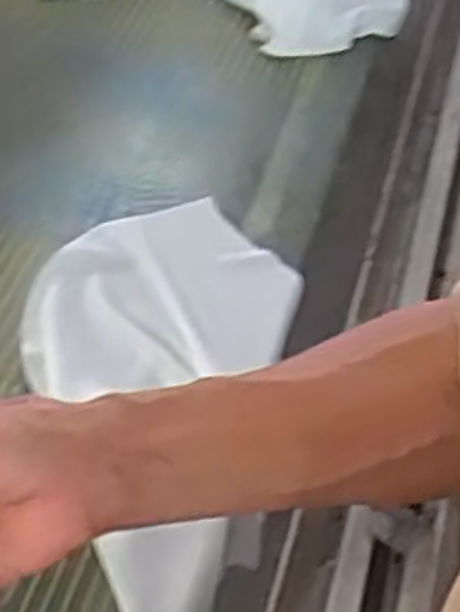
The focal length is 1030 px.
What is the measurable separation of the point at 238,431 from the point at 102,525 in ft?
0.23

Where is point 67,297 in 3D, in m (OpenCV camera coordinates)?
(-0.107, -0.005, 0.683)

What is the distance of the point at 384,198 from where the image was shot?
80.1 centimetres

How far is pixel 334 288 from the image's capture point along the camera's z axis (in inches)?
29.18

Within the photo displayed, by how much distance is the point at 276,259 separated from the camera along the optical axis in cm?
74.5

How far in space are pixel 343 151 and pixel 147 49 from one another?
200mm

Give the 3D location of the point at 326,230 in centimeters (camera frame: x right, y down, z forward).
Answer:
(7.2, -5.6, 77.5)

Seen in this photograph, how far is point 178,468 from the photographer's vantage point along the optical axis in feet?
1.49

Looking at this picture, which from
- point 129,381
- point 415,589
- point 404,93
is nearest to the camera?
point 415,589

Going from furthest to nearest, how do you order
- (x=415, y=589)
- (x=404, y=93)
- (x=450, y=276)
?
(x=404, y=93), (x=450, y=276), (x=415, y=589)

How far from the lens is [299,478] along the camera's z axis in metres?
0.46

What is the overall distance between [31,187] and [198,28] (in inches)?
10.04

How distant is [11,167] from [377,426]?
0.42 meters

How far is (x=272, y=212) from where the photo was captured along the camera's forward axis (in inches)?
30.89

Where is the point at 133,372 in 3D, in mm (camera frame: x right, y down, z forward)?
(-62, 41, 668)

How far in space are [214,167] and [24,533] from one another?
420mm

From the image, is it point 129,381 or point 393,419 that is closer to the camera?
point 393,419

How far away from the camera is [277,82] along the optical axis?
891 millimetres

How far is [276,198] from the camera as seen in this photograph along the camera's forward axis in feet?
2.60

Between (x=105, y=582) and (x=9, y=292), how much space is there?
0.713ft

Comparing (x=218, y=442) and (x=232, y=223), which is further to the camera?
(x=232, y=223)

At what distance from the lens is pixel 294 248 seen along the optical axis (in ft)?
2.50
